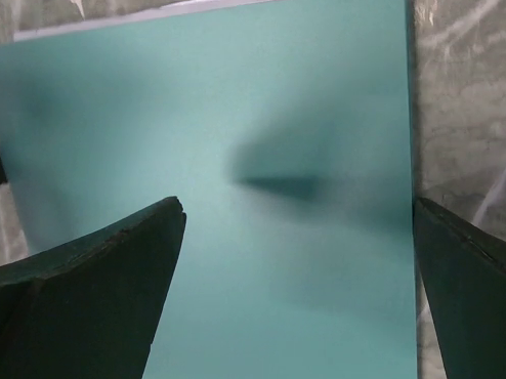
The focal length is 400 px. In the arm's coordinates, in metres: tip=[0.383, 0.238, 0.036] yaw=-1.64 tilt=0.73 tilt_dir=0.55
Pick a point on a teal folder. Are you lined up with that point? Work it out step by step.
Teal folder: pixel (264, 114)
Where the gripper would land, going straight down: (315, 194)
Error right in the picture ~ -0.021 m
Error up in the picture ~ 0.031 m
Picture right, in the arm's axes = (cos(yaw), sin(yaw)) = (cos(-1.64), sin(-1.64)) = (-0.069, -0.998)
Picture up, in the arm's axes = (-sin(yaw), cos(yaw)) = (0.998, -0.069)
Move = error right * picture right + error up * picture up = -0.021 * (-0.069, -0.998) + 0.031 * (0.998, -0.069) = (0.032, 0.019) m
New position = tip + move = (0.383, 0.238) + (0.032, 0.019) = (0.415, 0.257) m
Distance to move = sqrt(0.032**2 + 0.019**2) = 0.037 m
Lined up (within 0.02 m)? 0.037 >= 0.02, so no
